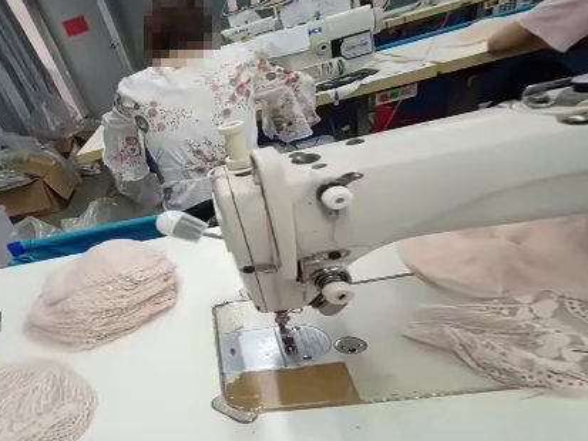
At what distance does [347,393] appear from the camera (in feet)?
1.14

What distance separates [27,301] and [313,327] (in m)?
0.35

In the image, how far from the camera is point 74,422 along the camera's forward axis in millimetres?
302

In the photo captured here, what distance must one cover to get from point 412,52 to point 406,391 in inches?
61.96

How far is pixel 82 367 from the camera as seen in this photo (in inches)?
14.90

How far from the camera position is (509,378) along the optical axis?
357 millimetres

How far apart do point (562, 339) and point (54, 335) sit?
17.59 inches

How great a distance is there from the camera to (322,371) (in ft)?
1.22

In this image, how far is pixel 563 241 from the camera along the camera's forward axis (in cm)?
51.2

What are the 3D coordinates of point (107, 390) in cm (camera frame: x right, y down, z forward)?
(-16.0, 20.3, 34.8)

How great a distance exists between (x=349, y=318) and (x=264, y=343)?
0.283 feet

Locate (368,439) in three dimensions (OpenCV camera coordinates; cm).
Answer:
(5.3, 19.8, 30.2)

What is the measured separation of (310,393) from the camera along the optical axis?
0.35m

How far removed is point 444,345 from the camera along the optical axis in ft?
1.28

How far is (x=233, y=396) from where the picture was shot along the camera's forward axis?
346 mm

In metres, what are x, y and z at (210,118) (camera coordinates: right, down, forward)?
(-0.198, -0.310, 1.104)

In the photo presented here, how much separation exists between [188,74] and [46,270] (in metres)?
0.81
